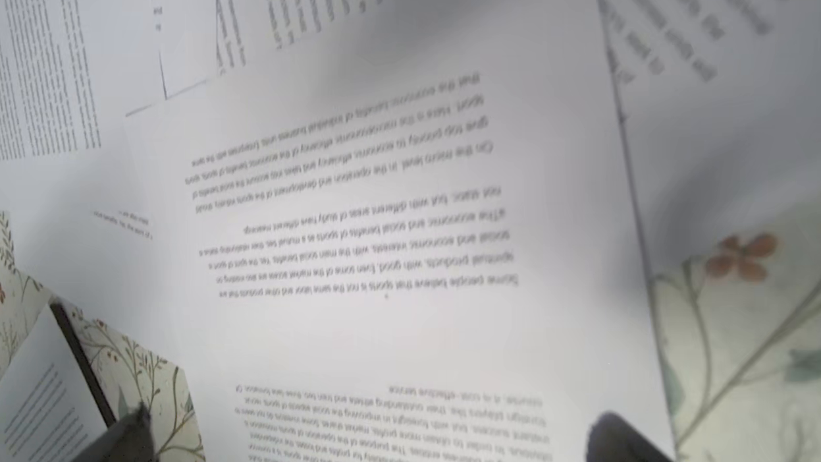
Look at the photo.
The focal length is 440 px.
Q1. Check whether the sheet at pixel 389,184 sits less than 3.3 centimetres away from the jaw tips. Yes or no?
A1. no

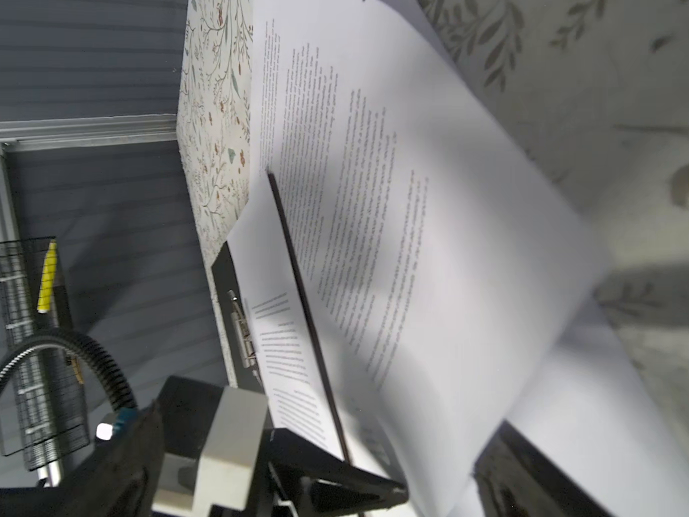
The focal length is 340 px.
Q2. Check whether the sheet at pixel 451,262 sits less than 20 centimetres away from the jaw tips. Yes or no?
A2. yes

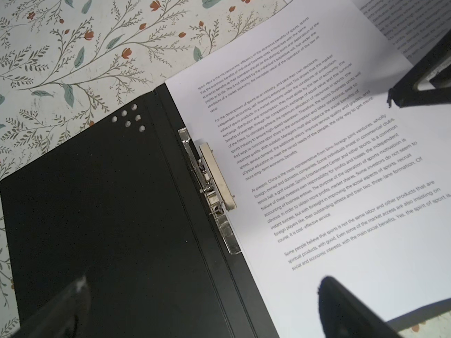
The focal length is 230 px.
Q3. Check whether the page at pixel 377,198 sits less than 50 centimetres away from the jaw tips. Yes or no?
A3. yes

